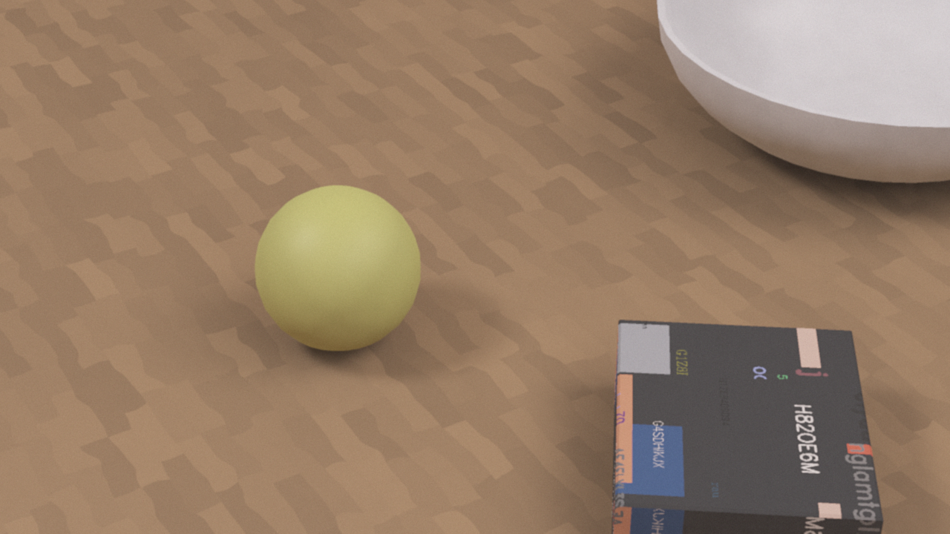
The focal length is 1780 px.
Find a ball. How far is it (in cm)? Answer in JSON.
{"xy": [338, 268], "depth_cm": 58.3}
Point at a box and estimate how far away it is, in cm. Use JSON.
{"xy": [740, 432], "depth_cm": 53.9}
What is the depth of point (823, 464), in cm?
52.7
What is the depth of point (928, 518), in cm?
54.9
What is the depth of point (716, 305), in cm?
64.3
